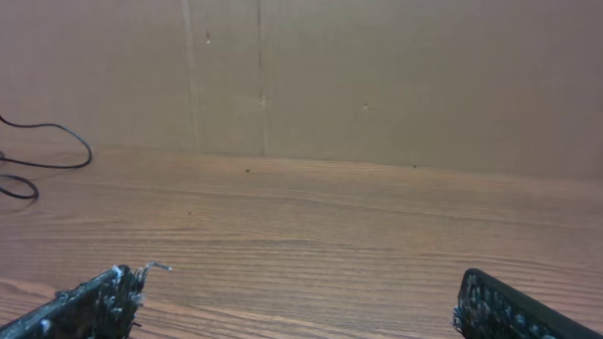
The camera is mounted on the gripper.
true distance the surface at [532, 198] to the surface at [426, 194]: 6.6 inches
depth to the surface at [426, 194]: 20.5 inches
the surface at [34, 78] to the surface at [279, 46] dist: 21.3 inches
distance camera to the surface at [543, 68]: 20.3 inches
